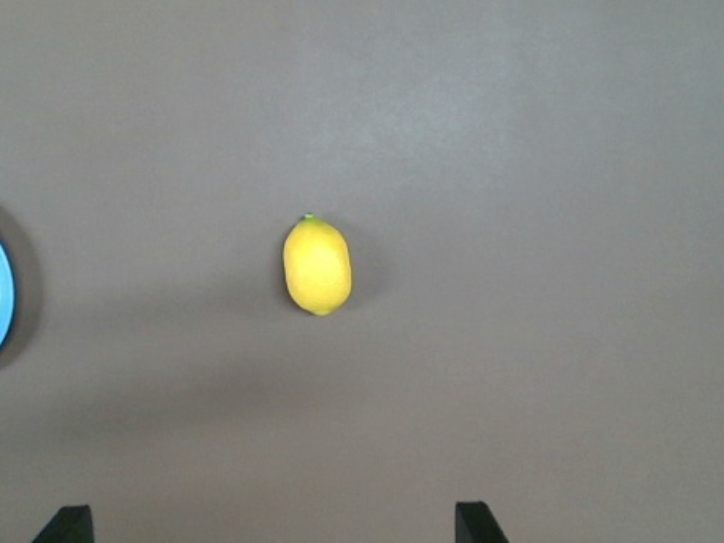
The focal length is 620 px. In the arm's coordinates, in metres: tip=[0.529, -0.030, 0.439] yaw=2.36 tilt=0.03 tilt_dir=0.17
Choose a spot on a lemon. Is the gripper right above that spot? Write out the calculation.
Lemon: at (318, 265)
Spot straight below the gripper: (309, 291)
Gap right in the picture ~ 0.009 m
Gap up in the picture ~ 0.023 m
Picture right, in the arm's axes = (cos(yaw), sin(yaw)) = (cos(2.36), sin(2.36)) = (-0.710, 0.704)
Picture up, in the arm's axes = (-sin(yaw), cos(yaw)) = (-0.704, -0.710)
Move = gap right * picture right + gap up * picture up = 0.009 * (-0.710, 0.704) + 0.023 * (-0.704, -0.710) = (-0.023, -0.010) m
New position = tip + move = (0.529, -0.030) + (-0.023, -0.010) = (0.506, -0.040) m
Distance to move = sqrt((-0.023)**2 + (-0.010)**2) = 0.025 m
Lined up (within 0.02 m)? 0.025 >= 0.02, so no
